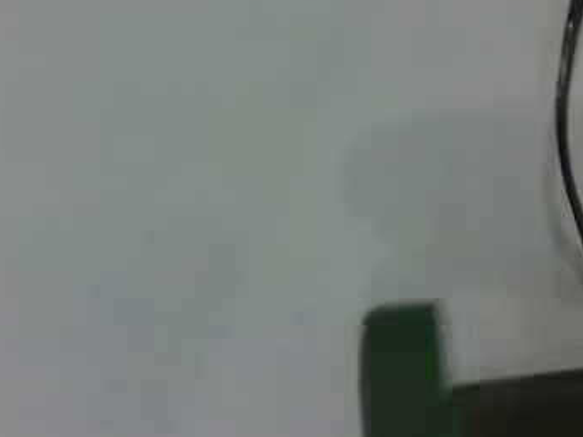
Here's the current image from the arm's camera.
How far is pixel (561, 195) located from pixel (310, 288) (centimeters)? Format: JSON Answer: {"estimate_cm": 7.8}
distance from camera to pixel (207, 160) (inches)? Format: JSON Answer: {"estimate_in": 14.3}
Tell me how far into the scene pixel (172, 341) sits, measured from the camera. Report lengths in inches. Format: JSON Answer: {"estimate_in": 13.3}
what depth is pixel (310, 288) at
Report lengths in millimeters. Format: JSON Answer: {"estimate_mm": 322}
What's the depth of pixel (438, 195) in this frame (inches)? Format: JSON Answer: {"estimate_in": 12.5}
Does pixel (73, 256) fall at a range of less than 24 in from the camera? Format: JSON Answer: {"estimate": true}
